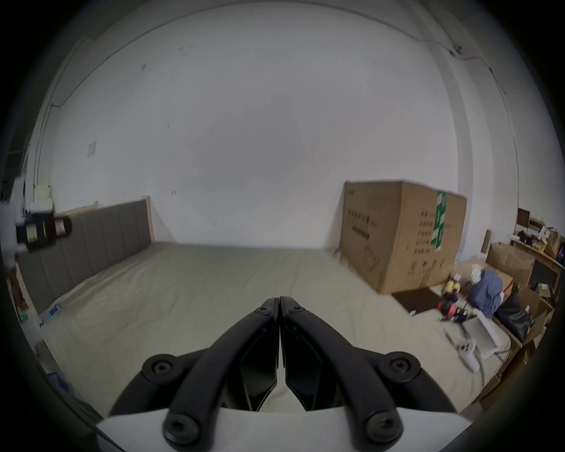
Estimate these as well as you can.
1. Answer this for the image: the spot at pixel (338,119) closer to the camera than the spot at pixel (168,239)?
Yes.
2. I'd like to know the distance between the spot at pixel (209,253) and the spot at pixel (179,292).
Approx. 42.6 cm.
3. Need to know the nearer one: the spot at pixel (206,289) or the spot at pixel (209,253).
The spot at pixel (206,289).
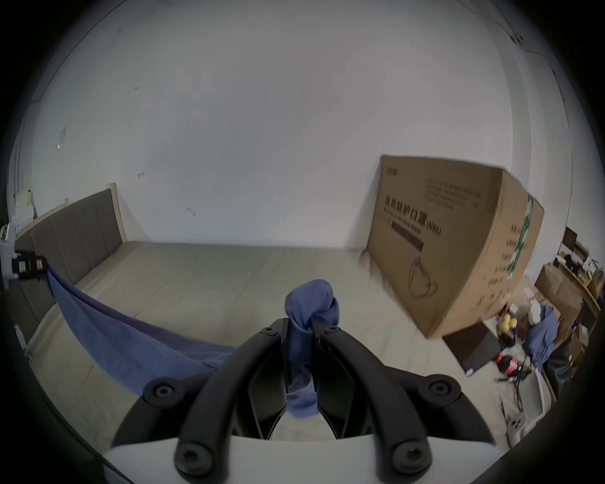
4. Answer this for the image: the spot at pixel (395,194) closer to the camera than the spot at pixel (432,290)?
No.
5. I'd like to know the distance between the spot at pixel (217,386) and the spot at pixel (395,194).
Approx. 77.0 cm.
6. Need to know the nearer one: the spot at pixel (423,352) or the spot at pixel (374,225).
The spot at pixel (423,352).
